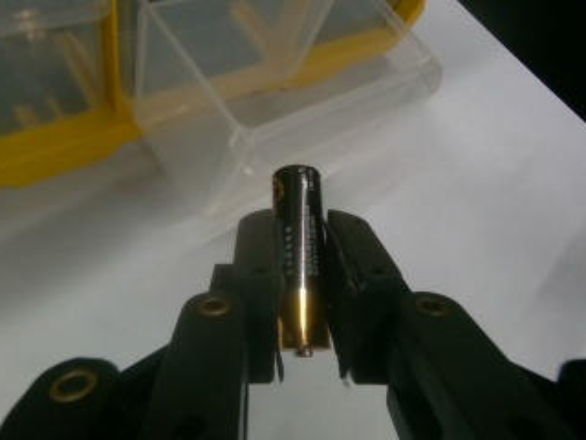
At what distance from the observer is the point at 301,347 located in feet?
0.279

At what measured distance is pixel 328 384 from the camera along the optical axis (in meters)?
0.212

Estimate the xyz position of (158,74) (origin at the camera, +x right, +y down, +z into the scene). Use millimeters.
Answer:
(-55, -59, 157)

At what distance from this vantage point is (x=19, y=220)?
0.189 meters

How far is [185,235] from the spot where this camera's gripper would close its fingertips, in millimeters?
121

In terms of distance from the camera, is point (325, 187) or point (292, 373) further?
point (325, 187)

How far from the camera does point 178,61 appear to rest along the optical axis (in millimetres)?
141

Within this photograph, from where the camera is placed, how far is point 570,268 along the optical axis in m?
0.322

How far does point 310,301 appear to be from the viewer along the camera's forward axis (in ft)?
0.291

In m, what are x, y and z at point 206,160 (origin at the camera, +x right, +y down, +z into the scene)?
(-0.037, -0.025, 0.164)

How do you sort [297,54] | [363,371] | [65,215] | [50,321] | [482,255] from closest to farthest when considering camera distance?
1. [363,371]
2. [50,321]
3. [65,215]
4. [297,54]
5. [482,255]

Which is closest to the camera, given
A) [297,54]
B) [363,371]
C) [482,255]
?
[363,371]

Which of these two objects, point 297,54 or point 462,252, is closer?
point 297,54

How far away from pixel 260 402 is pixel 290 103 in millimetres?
201

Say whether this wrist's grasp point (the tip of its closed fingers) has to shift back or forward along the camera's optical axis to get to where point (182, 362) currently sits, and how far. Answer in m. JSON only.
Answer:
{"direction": "back", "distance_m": 0.057}

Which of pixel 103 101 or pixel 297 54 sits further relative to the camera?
pixel 297 54

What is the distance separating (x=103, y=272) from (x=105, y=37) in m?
0.111

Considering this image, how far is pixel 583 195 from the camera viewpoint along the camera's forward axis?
1.213 ft

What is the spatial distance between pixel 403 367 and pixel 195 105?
0.385 feet

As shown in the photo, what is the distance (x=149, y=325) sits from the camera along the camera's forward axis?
19.1 cm

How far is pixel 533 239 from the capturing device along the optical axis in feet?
1.055

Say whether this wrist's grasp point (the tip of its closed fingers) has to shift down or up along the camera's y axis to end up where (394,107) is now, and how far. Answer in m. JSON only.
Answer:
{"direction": "up", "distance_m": 0.057}

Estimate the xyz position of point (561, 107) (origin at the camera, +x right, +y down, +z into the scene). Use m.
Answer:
(0.272, -0.115, 0.424)

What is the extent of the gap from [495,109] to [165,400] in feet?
1.348

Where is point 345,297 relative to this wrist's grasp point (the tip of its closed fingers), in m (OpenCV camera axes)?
(0.010, 0.008, -0.033)

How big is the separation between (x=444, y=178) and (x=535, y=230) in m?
0.085
